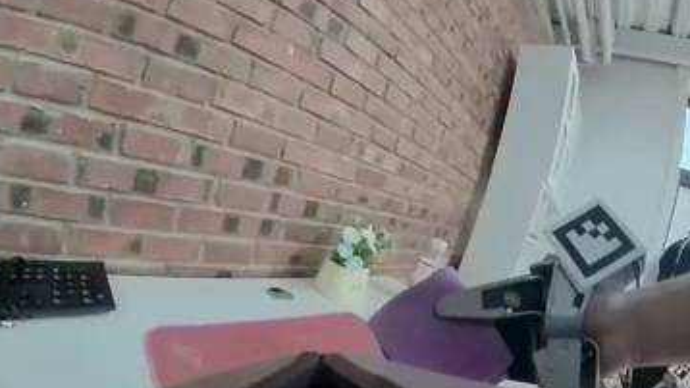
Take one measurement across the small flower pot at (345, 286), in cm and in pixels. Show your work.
Actual size ≈ 12.2 cm
Edge pixels: (317, 277), (367, 290)
Size in pixels = √((367 − 317)² + (290 − 277)²) = 52 px
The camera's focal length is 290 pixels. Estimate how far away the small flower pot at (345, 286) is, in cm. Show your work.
Depth = focal length × actual size / size in pixels = 290 × 12.2 / 52 = 68.0 cm
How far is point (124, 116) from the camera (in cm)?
39.4
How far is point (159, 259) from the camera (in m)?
0.50
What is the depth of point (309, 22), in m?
0.54
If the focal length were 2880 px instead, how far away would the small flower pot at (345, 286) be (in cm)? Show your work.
Depth = focal length × actual size / size in pixels = 2880 × 12.2 / 52 = 675.7 cm
